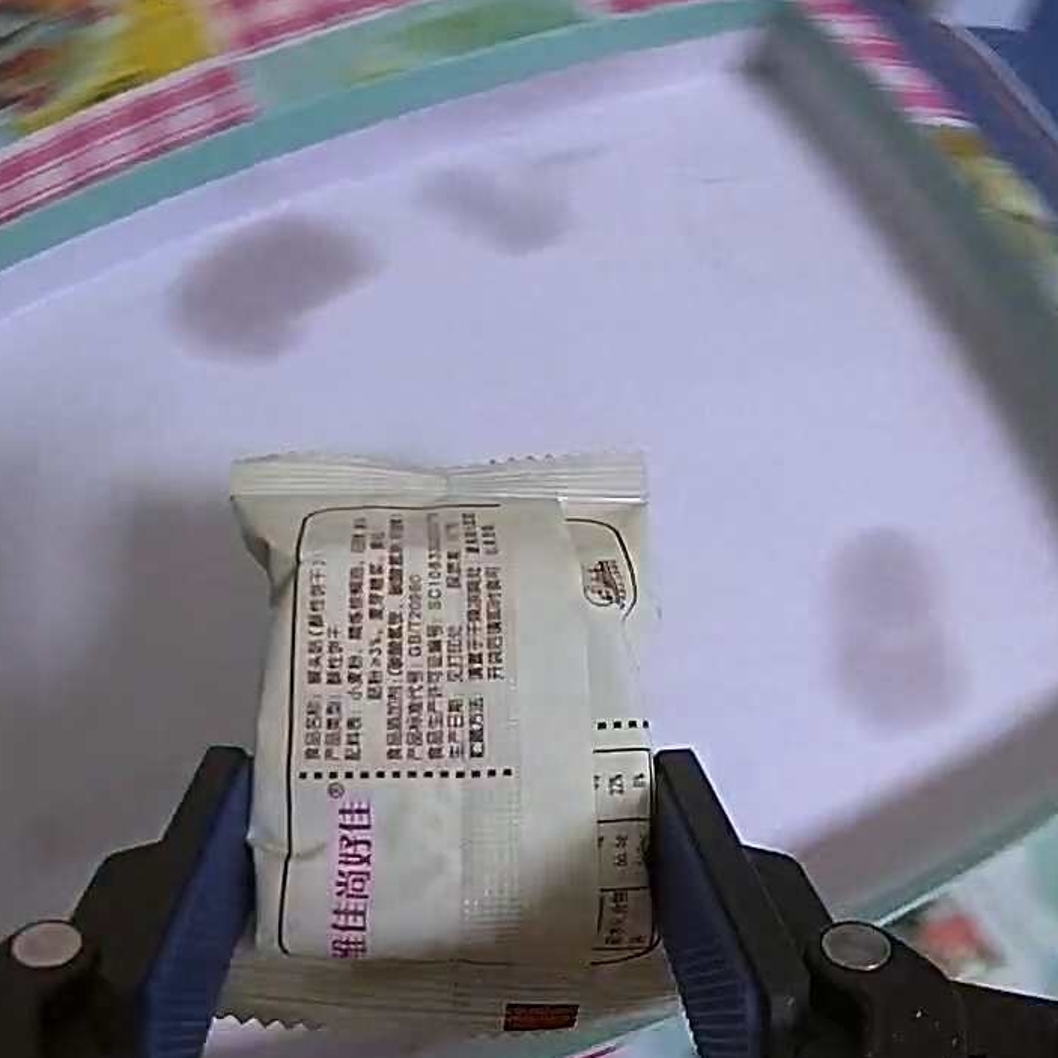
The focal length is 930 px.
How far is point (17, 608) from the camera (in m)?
0.213
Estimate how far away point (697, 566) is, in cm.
19.9
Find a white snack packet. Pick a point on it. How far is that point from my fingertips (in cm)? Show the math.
Where the fingertips would meet: pixel (446, 780), depth ≈ 12.9 cm
White snack packet: pixel (452, 732), depth ≈ 10.9 cm
Ahead = object depth − fingertip depth = 10.9 − 12.9 = -2.0 cm
Right of the fingertips ≈ 0.1 cm
Down from the fingertips ≈ -1.2 cm
Total distance = √(ahead² + right² + down²) = √((-2.0)² + 0.1² + (-1.2)²) = 2.3 cm
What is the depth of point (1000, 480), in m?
0.197
